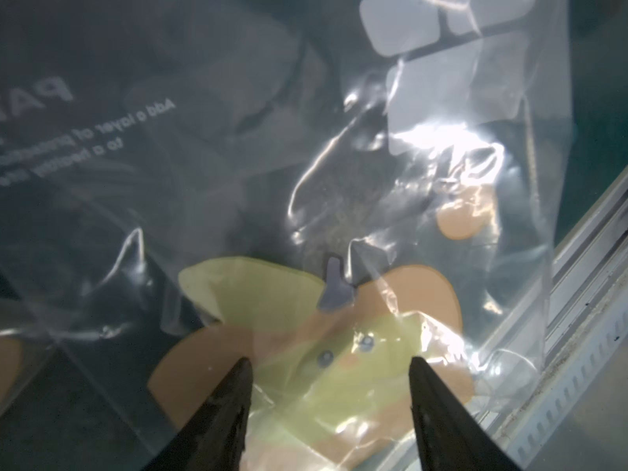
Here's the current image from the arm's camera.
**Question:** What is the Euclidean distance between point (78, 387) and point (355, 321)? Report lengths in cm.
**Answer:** 8.8 centimetres

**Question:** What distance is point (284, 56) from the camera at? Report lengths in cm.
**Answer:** 7.8 centimetres

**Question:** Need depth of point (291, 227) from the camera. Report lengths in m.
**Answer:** 0.092 metres

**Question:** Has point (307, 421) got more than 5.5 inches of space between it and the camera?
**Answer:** nope

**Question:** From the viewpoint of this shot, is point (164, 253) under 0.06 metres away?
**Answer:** nope

